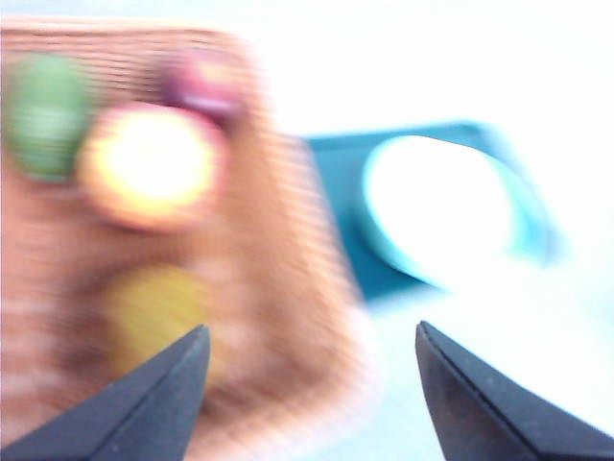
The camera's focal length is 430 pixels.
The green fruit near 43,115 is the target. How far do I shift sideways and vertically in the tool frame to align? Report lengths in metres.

0.155 metres left, 0.045 metres up

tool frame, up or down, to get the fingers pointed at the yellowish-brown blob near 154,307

down

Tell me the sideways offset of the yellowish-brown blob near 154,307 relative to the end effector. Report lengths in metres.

0.083 metres left

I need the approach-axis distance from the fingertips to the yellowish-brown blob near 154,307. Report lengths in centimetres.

9.2 centimetres

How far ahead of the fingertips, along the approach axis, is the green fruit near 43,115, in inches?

6.0 inches

